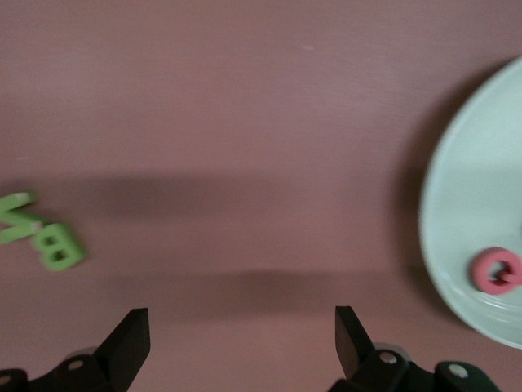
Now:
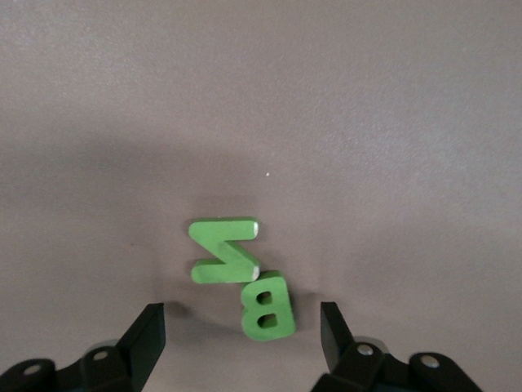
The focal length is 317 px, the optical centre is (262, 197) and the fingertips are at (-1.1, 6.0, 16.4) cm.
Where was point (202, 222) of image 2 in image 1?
out of view
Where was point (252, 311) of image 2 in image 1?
[44, 252]
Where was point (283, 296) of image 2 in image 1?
[64, 236]
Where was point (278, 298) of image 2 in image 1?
[61, 238]
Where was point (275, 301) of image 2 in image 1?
[60, 241]
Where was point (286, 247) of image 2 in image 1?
[57, 203]
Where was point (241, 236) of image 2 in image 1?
[14, 205]
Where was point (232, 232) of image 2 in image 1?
[5, 204]
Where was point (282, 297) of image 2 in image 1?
[64, 237]
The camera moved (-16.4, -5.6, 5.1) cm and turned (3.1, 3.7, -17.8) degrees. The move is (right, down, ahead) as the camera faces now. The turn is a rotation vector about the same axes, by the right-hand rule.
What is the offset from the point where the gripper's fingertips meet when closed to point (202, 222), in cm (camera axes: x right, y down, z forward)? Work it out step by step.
Match in image 1: out of view, so can't triangulate
Depth ≈ 14.6 cm
Right of the camera = (x - centre x) * depth / focal length = (202 - 262) * 14.6 / 317 = -2.8 cm
Down from the camera = (y - centre y) * depth / focal length = (222 - 197) * 14.6 / 317 = 1.2 cm
From the fingertips = (right, down, depth) - fingertips = (-2.8, 1.2, 14.6) - (-1.1, 6.0, 16.4) = (-1.7, -4.8, -1.8) cm
Between the fingers? no
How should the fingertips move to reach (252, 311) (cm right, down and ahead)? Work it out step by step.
Match in image 1: (44, 252)
Lens distortion: small
With the camera's turn undone = (44, 252) rotated by (-3.1, -3.7, 17.8) degrees = (2, 196)
Parallax in x = 2 - 252 = -250 px
Pixels from centre = 2 - 262 = -260 px
Depth = (focal length * move right - pixels from centre * move ahead) / parallax = (317 * (-16.4) - (-260) * 5.1) / (-250) = (-5198.8 - (-1326)) / (-250) = -3872.8 / (-250) = 15.5 cm
Right of the camera = (x - centre x) * depth / focal length = (252 - 262) * 15.5 / 317 = -0.5 cm
Down from the camera = (y - centre y) * depth / focal length = (311 - 197) * 15.5 / 317 = 5.6 cm
From the fingertips = (right, down, depth) - fingertips = (-0.5, 5.6, 15.5) - (-1.1, 6.0, 16.4) = (0.6, -0.4, -0.9) cm
Between the fingers? yes
